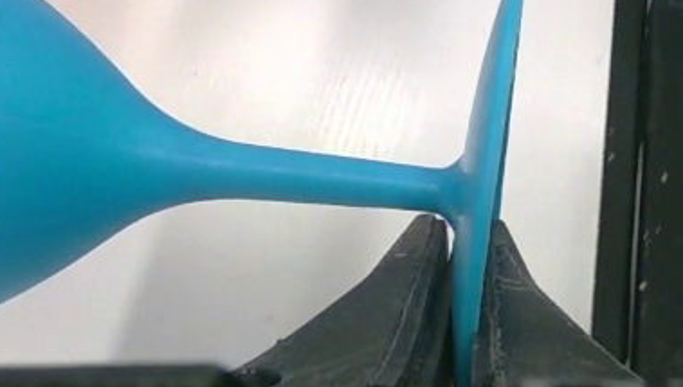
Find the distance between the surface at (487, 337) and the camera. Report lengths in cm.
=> 8.9
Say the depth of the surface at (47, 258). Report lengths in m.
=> 0.133
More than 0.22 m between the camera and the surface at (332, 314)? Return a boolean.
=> False
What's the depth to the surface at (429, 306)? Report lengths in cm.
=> 10.1
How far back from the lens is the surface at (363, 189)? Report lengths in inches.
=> 5.1
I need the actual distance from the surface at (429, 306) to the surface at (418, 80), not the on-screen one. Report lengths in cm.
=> 30.6
